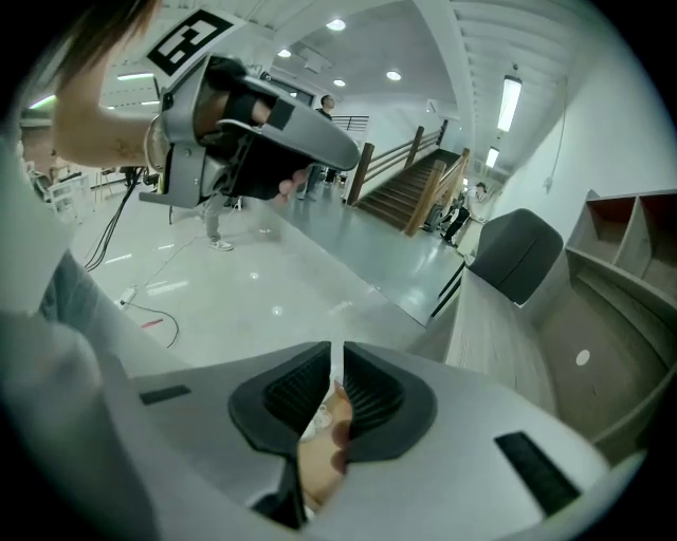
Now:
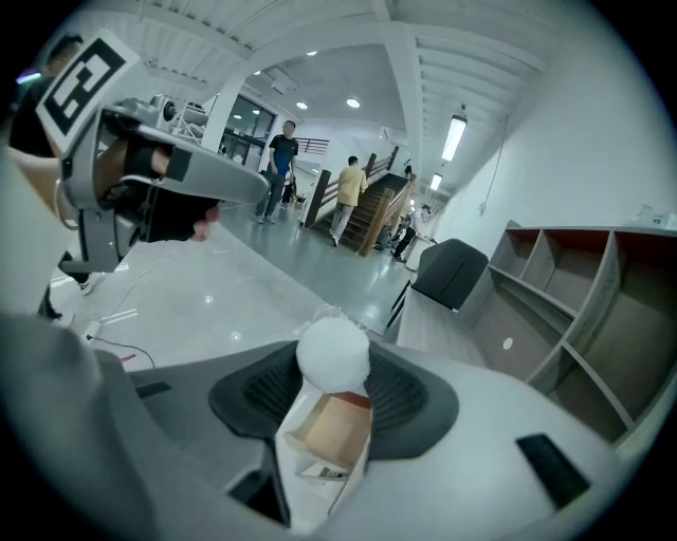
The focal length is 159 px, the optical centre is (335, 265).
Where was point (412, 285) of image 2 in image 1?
[468, 267]
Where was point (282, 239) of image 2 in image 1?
[325, 217]
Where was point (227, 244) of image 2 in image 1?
[268, 222]
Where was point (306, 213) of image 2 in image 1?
[348, 190]
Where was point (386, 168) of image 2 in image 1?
[436, 143]
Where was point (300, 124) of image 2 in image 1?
[340, 102]
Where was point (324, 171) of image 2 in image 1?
[366, 145]
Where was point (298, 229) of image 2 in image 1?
[341, 207]
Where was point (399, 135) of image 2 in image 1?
[448, 108]
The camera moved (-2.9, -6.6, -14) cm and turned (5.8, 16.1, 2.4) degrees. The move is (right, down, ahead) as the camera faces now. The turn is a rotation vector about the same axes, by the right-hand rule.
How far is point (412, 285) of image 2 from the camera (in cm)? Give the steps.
In image 1: (468, 267)
Lens distortion: too large to triangulate
Depth: about 99.9 cm
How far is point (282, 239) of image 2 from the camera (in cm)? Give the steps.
In image 1: (325, 217)
Lens distortion: small
Without the rotation = (325, 217) rotated by (-5.8, -16.1, -2.4) degrees = (277, 233)
Disparity in y = 233 - 239 = -6 px, too small to triangulate
Depth: about 222.0 cm
